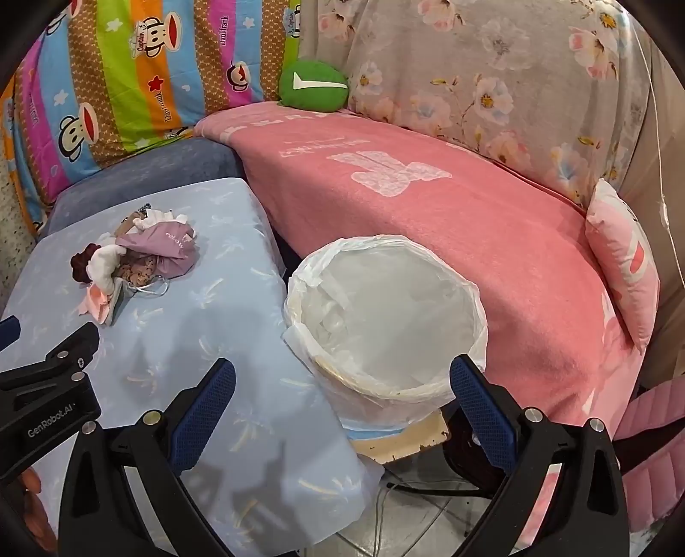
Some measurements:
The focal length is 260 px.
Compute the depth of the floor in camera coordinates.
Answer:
66.6 cm
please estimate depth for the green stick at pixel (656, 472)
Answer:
no green stick visible
